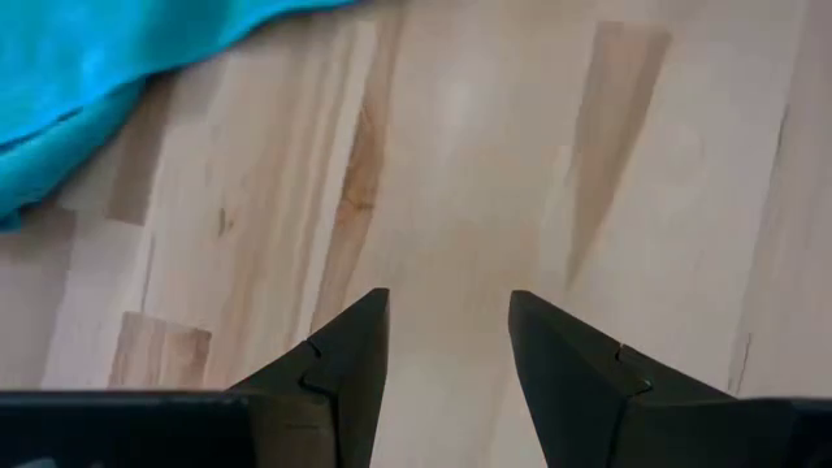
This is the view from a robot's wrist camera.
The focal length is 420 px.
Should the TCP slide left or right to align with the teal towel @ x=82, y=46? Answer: left
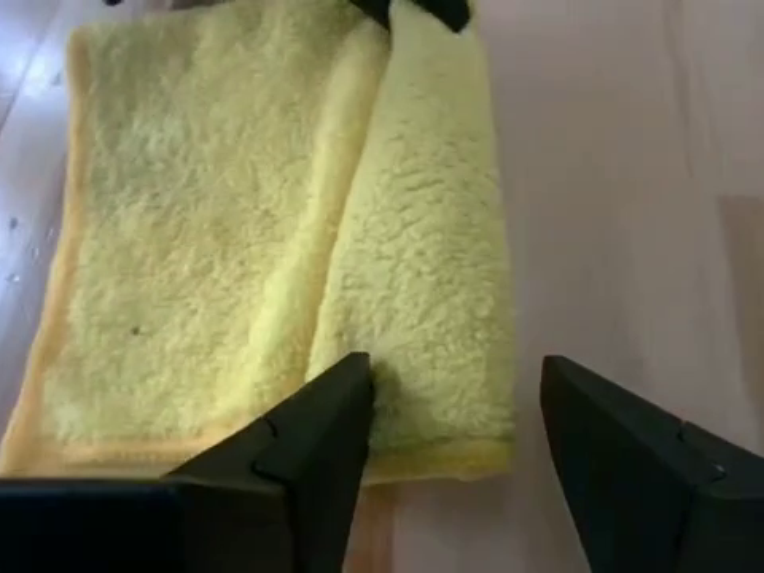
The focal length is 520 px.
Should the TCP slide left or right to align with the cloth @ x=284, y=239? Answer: left
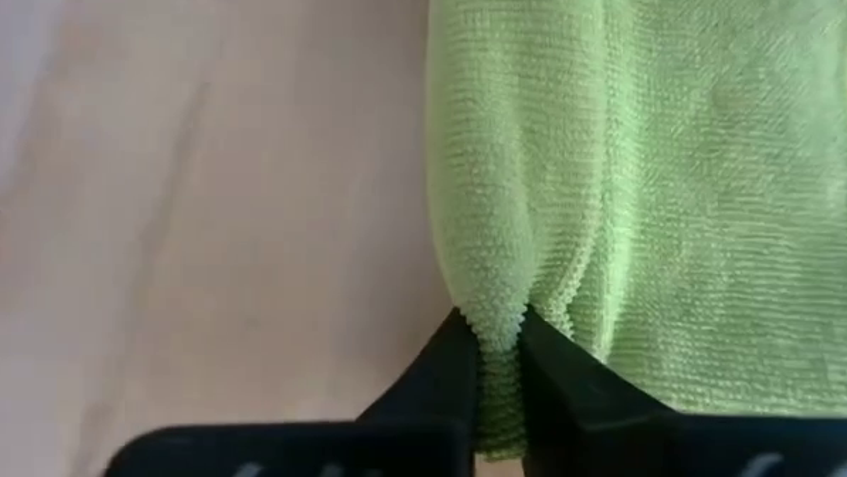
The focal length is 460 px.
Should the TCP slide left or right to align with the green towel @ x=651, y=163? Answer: right
